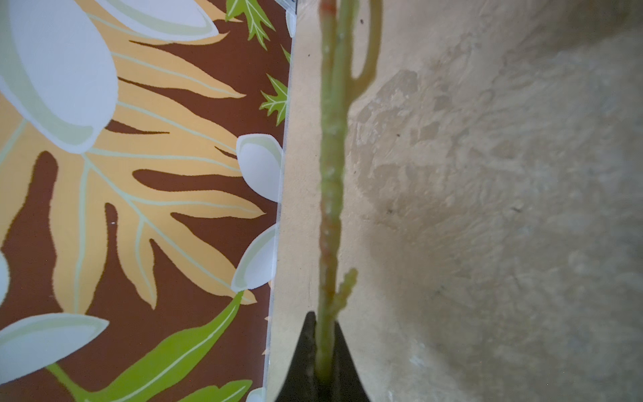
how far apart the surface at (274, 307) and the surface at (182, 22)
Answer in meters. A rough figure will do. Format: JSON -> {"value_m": 0.25}
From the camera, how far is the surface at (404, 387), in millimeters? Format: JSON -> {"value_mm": 108}
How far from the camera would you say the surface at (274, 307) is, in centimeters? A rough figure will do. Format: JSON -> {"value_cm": 19}
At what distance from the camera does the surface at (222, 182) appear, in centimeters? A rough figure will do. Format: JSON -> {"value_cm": 23}
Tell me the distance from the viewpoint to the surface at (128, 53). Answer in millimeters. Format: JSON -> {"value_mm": 177}
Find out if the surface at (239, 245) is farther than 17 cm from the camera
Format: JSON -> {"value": true}
